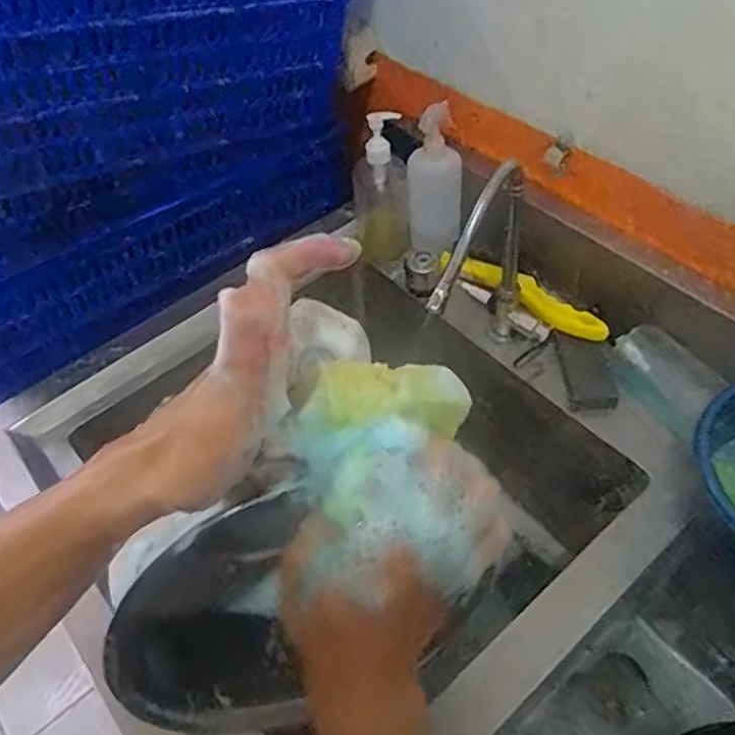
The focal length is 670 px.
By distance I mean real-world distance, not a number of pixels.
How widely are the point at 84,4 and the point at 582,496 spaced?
2.474 ft

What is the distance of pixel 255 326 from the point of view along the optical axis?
0.23 meters

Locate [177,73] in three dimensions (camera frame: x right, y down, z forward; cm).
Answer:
(-21.4, -33.3, 75.2)

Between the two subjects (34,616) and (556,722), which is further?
(556,722)

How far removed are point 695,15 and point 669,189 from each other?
0.530ft

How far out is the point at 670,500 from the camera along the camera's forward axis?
2.147 ft

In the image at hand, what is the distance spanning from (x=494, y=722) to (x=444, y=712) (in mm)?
43

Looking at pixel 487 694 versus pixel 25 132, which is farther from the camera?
pixel 25 132

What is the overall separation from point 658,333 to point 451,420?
49.9 centimetres

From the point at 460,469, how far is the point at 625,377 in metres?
0.50

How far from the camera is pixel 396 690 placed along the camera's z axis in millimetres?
311

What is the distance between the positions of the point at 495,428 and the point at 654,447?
212 millimetres

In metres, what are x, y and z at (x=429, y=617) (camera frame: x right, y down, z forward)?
(0.029, 0.114, 0.307)

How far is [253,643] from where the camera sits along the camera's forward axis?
0.49 meters

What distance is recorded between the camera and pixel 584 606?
0.62 m

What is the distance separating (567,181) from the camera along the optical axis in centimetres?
78.0

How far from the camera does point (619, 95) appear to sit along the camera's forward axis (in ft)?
2.26

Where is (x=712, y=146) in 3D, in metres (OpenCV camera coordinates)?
(0.333, -0.213, 0.635)

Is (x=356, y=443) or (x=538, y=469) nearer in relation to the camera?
(x=356, y=443)

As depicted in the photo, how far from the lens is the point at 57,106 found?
2.268 ft

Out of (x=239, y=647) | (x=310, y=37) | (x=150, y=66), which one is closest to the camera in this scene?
(x=239, y=647)

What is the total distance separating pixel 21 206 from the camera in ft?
2.41

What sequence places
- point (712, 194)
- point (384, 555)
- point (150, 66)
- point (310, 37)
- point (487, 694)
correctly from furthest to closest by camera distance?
point (310, 37) > point (150, 66) > point (712, 194) > point (487, 694) > point (384, 555)
